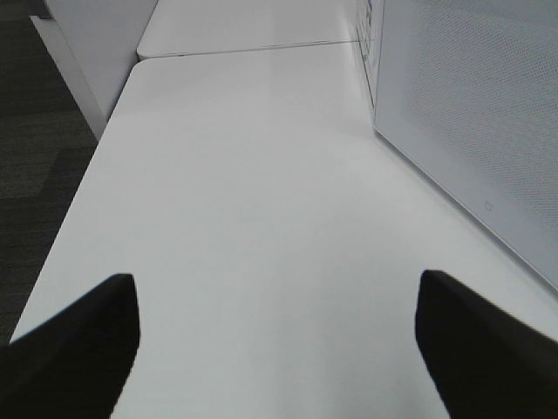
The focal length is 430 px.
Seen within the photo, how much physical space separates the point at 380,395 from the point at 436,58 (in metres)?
0.285

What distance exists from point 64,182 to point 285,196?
4.073ft

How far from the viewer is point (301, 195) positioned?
0.470m

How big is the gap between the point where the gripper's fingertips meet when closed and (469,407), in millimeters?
52

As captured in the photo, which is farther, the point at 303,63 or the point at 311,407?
the point at 303,63

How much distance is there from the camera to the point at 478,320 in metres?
0.090

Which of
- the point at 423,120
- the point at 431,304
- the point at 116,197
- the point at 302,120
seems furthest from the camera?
the point at 302,120

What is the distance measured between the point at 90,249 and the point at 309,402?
0.270m

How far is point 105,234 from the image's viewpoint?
0.461m

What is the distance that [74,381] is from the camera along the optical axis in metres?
0.086

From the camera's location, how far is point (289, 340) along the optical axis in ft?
1.186

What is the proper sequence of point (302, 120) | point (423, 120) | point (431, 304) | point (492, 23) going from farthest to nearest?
point (302, 120) > point (423, 120) > point (492, 23) > point (431, 304)

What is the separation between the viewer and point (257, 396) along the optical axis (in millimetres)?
334

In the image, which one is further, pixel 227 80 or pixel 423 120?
pixel 227 80

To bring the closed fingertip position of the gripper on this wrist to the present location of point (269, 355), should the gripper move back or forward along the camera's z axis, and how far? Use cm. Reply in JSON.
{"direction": "forward", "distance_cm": 23.4}

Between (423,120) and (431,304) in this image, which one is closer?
(431,304)

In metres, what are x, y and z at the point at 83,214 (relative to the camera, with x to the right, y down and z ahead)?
(-0.218, 0.027, 0.486)

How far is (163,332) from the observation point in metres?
0.378

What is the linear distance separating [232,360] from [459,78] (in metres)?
0.303

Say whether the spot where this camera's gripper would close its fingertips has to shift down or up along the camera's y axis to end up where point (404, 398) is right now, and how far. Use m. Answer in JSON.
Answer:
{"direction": "down", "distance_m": 0.123}

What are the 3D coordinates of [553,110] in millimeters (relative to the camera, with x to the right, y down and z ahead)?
(190, -55, 299)

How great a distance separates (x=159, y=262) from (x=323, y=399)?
0.663 ft

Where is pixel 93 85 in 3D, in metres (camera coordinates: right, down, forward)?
(-0.247, -0.142, 0.583)

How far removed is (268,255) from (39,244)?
1133 mm

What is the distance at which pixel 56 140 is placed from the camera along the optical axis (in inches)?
64.15

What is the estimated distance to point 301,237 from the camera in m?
0.431

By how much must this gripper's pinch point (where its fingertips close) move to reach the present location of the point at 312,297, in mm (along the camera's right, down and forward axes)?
(32, 64, 265)
